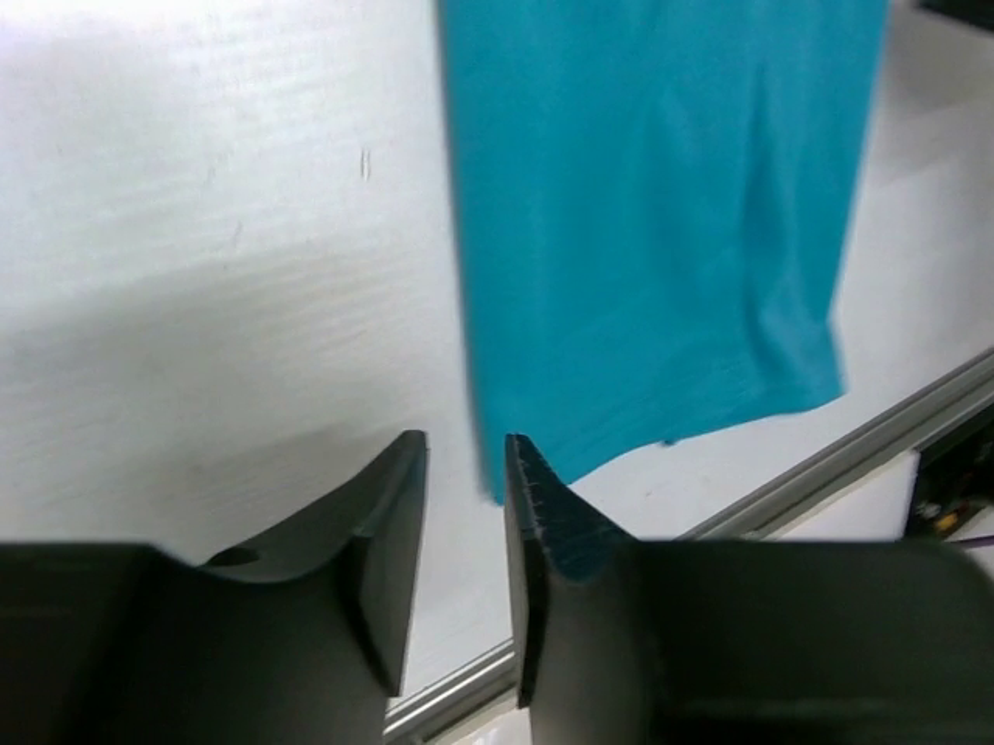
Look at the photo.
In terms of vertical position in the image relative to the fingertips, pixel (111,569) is further down.
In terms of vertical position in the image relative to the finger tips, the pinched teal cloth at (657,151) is further up.
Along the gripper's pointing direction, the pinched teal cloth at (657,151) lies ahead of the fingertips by 120 mm.
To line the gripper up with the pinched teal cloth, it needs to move 66 mm to the right.
